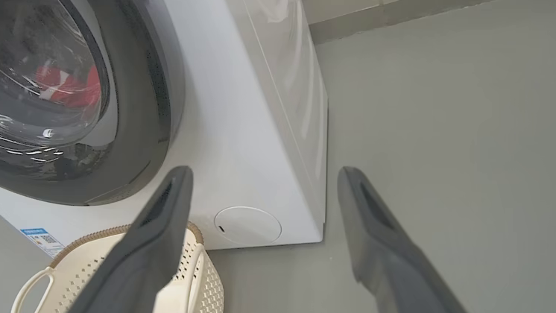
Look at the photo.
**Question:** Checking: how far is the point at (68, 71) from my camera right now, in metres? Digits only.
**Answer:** 0.525

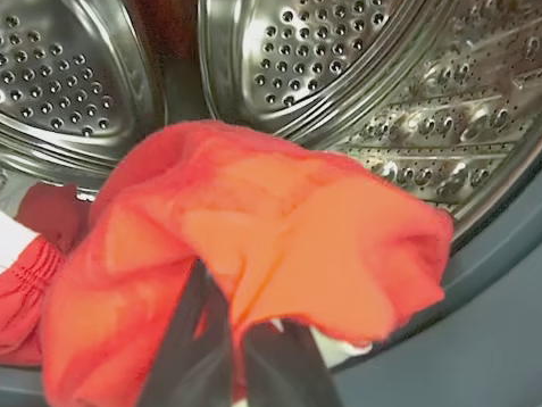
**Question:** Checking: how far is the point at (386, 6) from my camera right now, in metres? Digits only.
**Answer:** 0.432

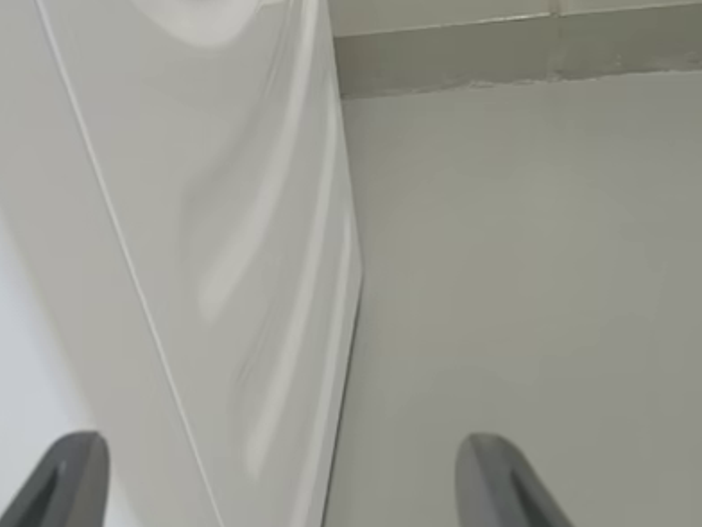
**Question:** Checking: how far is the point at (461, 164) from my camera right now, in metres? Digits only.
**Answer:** 0.843

